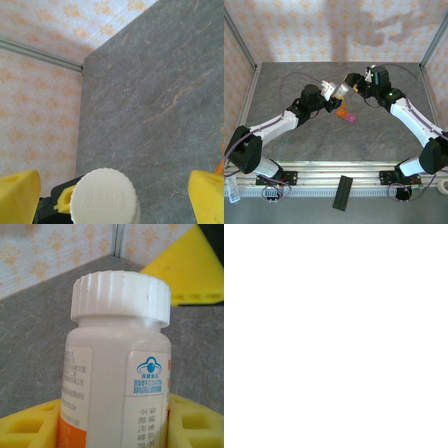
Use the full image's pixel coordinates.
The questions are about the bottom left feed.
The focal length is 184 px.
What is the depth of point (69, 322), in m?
0.437
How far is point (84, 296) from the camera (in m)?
0.068
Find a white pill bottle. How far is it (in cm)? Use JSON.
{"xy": [117, 364], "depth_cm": 6.0}
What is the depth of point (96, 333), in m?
0.063
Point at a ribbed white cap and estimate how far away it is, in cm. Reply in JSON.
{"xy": [121, 298], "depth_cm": 6.2}
